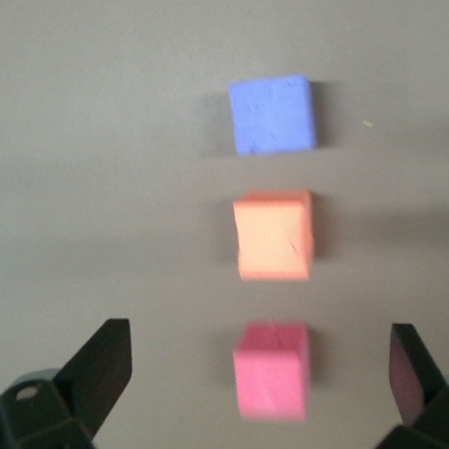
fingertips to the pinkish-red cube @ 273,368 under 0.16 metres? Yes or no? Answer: no
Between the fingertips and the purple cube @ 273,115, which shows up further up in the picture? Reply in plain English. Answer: The purple cube @ 273,115 is further up in the picture.
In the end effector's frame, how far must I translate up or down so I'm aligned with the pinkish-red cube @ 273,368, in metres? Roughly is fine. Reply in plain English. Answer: Shift 0.12 metres down.
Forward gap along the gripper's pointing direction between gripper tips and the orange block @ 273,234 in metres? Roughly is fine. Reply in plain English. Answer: 0.21 metres forward.
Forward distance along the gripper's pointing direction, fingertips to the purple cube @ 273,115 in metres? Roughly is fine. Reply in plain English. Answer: The purple cube @ 273,115 is 0.20 metres ahead.
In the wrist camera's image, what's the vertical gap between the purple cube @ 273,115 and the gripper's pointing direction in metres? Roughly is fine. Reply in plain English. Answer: Moving 0.10 metres up aligns it.
